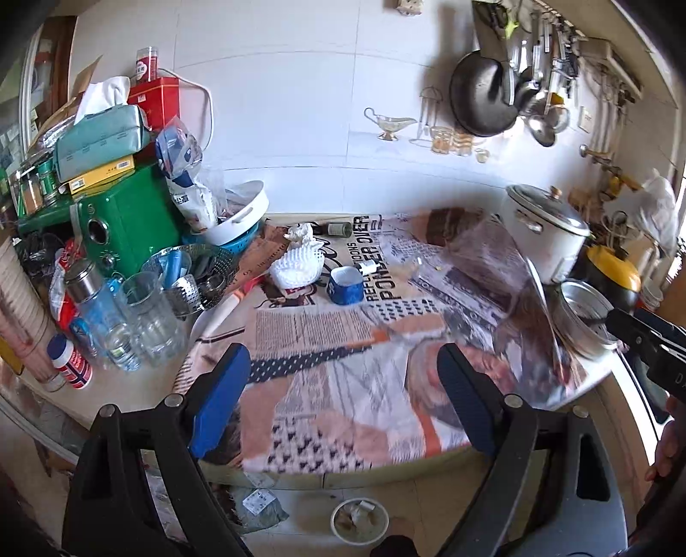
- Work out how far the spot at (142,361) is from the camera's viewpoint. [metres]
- Approximately 0.314 m.
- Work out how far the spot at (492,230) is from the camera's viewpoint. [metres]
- Approximately 0.550 m.
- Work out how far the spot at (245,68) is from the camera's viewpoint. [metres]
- Approximately 0.409 m.
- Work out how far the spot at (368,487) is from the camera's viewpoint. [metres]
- Approximately 0.732 m.
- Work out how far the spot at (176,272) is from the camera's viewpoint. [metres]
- Approximately 0.388 m.
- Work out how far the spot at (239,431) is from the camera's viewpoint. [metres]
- Approximately 0.268 m.
